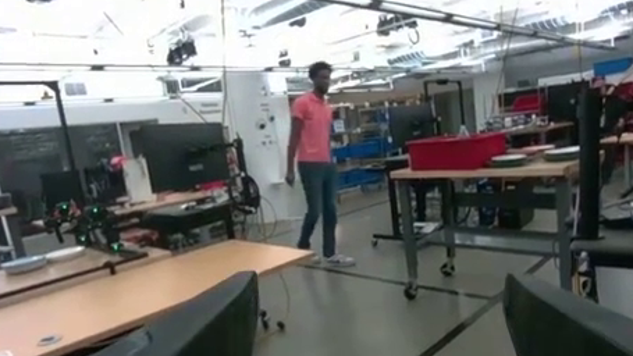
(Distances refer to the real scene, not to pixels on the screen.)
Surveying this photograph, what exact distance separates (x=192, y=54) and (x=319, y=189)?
2.265 m

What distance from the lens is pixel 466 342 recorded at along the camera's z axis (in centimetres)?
258.1

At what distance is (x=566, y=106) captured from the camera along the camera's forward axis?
484.6cm

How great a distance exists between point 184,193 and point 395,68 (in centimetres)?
335.7

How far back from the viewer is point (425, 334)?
2.776 metres

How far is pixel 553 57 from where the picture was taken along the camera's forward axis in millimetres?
5345

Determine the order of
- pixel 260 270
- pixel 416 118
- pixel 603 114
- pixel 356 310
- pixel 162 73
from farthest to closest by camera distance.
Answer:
pixel 162 73, pixel 416 118, pixel 356 310, pixel 260 270, pixel 603 114

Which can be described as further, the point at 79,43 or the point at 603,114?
the point at 79,43

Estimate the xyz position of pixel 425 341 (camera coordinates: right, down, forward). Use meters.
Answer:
(0.670, 1.007, 2.676)

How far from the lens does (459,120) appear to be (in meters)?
5.154

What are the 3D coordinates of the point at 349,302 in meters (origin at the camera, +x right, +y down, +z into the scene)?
(0.263, 0.969, 3.438)

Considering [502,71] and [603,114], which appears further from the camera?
[502,71]

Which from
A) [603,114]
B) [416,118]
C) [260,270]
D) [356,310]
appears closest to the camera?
[603,114]

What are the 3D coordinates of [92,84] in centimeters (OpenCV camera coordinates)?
(-232.4, -96.9, 489.4)

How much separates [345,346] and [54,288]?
1.637m

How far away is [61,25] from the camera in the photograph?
15.502 feet

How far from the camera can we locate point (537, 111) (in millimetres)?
5044

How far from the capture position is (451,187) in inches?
133.73

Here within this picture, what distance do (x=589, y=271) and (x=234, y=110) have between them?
4.695 m

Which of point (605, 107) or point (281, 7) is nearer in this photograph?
point (605, 107)

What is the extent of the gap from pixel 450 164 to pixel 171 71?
11.526ft

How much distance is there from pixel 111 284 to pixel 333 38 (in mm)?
4126

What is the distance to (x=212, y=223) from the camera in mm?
2907
